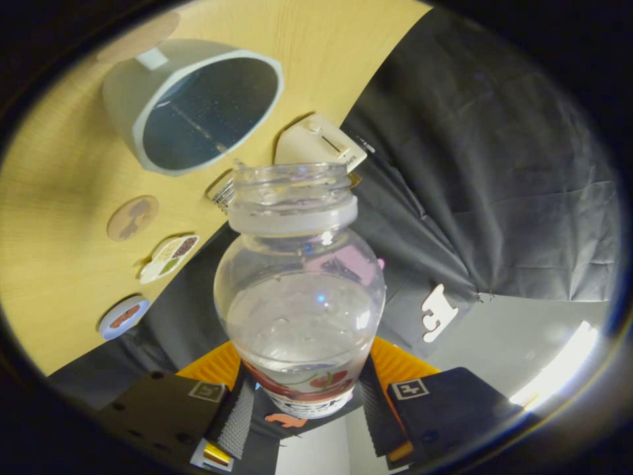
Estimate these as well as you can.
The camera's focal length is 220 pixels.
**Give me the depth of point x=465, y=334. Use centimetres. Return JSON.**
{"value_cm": 94.5}

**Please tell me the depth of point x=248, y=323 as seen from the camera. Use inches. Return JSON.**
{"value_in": 2.7}

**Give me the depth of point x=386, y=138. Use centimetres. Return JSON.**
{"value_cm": 78.7}

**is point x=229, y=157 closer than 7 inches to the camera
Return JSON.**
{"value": false}

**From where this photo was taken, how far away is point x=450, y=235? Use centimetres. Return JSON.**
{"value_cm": 95.0}

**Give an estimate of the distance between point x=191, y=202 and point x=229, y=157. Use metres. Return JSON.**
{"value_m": 0.110}

